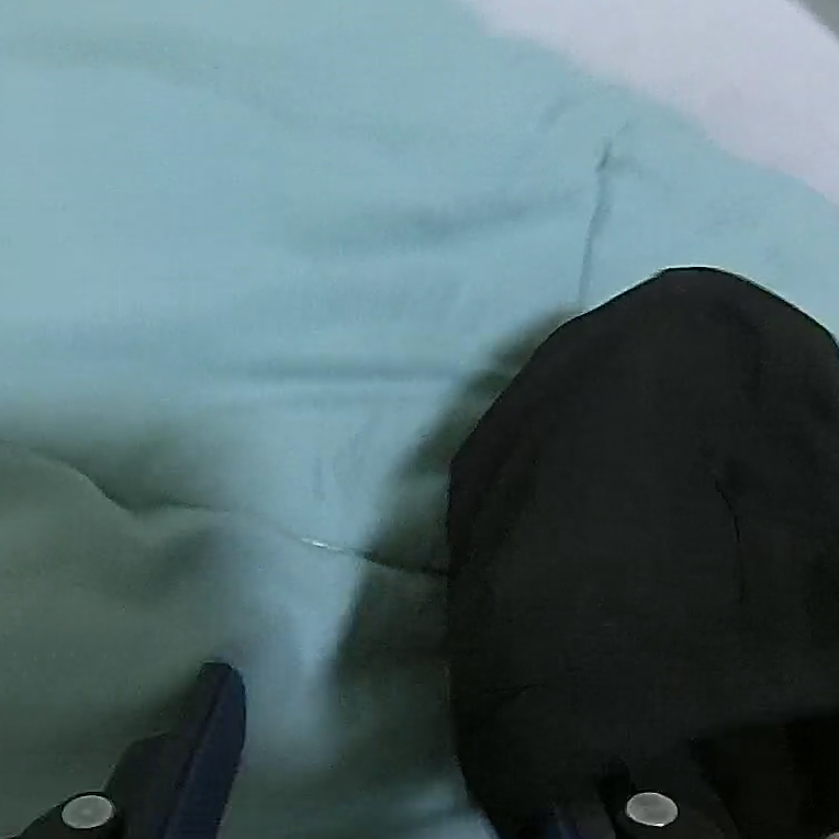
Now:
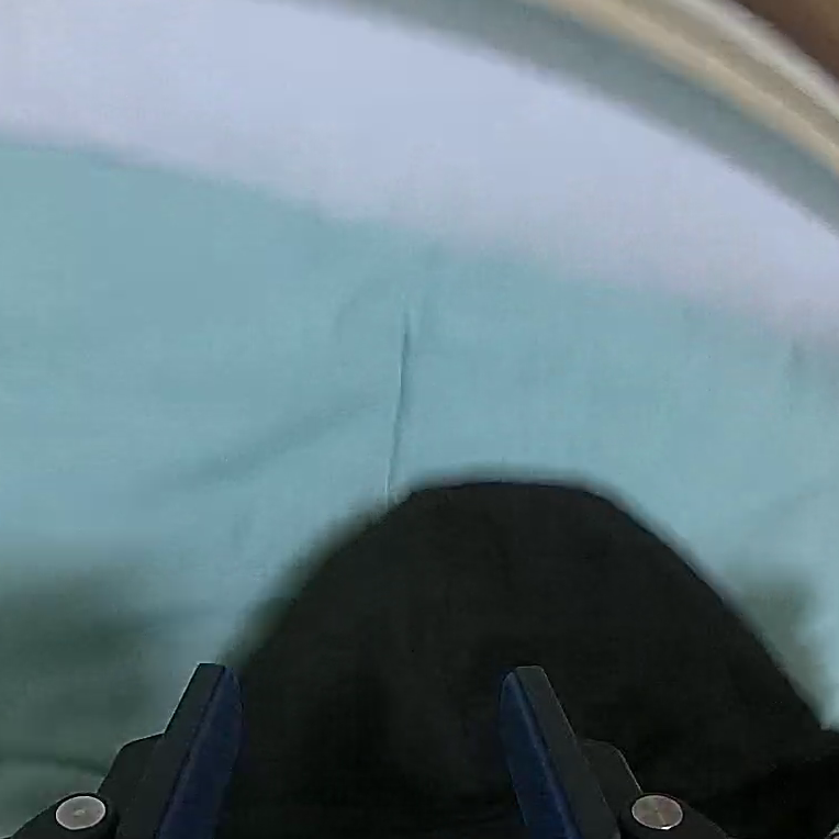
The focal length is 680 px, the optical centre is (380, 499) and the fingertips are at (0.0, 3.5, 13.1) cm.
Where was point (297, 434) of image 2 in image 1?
[499, 213]
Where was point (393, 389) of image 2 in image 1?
[592, 195]
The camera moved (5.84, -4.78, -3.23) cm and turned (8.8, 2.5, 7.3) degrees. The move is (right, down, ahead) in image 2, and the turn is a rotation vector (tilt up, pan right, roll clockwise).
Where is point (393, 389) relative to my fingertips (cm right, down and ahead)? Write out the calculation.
Match in image 1: (592, 195)
Lens distortion: too large to triangulate
Estimated depth: about 31.7 cm
Right of the camera = (x - centre x) * depth / focal length = (393 - 380) * 31.7 / 680 = 0.6 cm
Down from the camera = (y - centre y) * depth / focal length = (389 - 499) * 31.7 / 680 = -5.1 cm
Offset = (right, down, depth) - fingertips = (0.6, -5.1, 31.7) - (0.0, 3.5, 13.1) = (0.6, -8.6, 18.6) cm
Between the fingers? no
